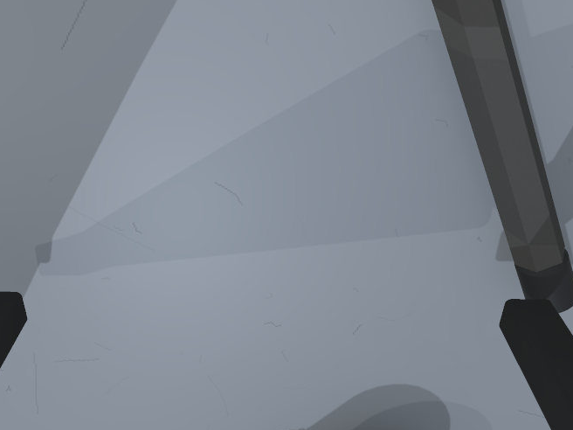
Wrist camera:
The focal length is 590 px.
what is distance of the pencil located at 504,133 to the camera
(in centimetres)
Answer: 10.2
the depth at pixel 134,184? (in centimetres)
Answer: 11.4
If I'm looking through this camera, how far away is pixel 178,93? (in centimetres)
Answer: 10.6
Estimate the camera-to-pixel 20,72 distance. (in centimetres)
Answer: 10.3
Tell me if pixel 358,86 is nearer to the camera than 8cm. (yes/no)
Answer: no
